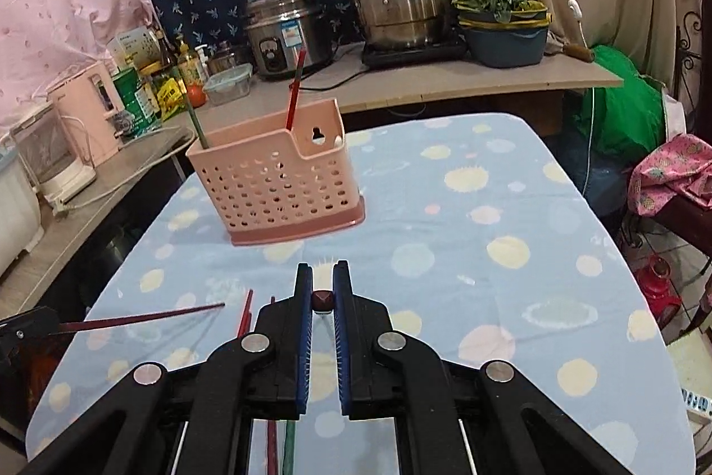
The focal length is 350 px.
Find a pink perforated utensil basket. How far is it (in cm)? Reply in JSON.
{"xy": [276, 185], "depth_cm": 40.4}
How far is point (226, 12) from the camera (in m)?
1.20
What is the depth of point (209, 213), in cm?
55.7
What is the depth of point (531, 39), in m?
0.63
